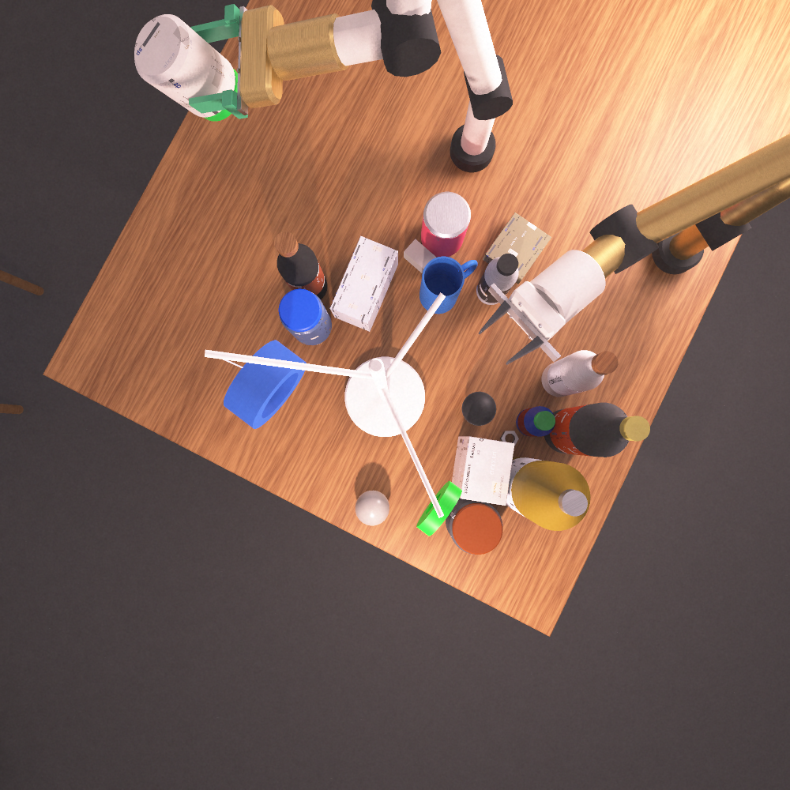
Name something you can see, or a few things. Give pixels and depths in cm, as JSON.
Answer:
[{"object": "can", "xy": [445, 223], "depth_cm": 92.0}, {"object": "ball", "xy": [479, 408], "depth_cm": 95.3}]

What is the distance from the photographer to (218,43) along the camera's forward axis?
1.940m

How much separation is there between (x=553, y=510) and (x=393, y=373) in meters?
0.383

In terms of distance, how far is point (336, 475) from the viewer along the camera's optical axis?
100.2cm

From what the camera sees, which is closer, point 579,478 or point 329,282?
point 579,478

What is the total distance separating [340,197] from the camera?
103.7cm

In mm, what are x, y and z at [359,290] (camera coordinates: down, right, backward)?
(-168, -58, -949)

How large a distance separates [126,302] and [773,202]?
3.294 ft

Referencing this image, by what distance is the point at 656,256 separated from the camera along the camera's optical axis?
101.1 cm

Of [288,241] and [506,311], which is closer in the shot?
[506,311]

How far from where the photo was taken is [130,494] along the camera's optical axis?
1835mm

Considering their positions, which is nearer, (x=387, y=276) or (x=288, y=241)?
(x=288, y=241)

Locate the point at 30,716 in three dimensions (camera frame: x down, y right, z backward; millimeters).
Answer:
(970, -1101, -1788)

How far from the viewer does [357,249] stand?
3.129 ft

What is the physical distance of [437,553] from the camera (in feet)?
3.255

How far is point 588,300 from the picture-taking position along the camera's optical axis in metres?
0.705

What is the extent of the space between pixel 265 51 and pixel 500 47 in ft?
1.945

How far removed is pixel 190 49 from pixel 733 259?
1802 mm
